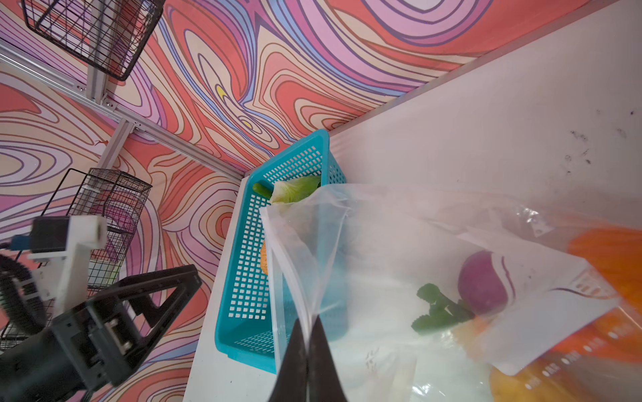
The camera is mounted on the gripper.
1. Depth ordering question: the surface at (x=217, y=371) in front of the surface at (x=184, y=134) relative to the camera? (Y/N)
Y
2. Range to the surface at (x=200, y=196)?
about 799 mm
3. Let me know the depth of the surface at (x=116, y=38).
about 435 mm
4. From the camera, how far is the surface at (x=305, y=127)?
about 611 mm
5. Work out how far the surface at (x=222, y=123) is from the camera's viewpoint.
about 664 mm
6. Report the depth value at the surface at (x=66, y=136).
about 586 mm
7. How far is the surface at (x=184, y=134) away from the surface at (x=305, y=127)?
about 423 mm
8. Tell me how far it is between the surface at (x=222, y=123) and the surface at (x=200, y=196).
about 273 mm
